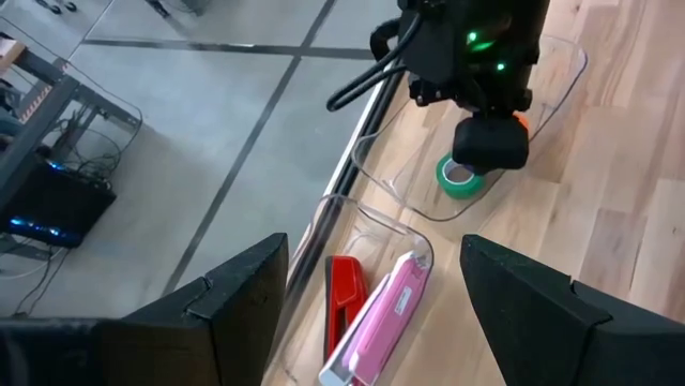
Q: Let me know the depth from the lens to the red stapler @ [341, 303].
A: about 43.0 cm
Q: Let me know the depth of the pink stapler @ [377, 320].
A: about 35.7 cm
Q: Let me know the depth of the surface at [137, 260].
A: about 210.1 cm
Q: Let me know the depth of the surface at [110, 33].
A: about 390.9 cm
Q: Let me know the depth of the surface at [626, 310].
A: about 6.2 cm
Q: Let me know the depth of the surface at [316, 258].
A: about 52.1 cm
